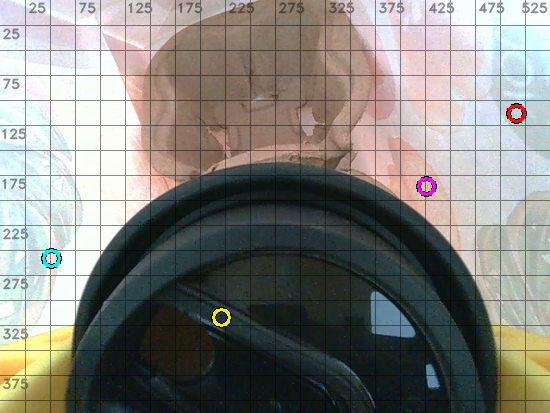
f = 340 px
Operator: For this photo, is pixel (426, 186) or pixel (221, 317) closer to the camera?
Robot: Pixel (221, 317)
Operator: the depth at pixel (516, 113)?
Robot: About 20.3 centimeters
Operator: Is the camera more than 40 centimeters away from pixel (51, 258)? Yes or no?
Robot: No
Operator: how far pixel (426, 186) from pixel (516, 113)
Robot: About 6.6 centimeters
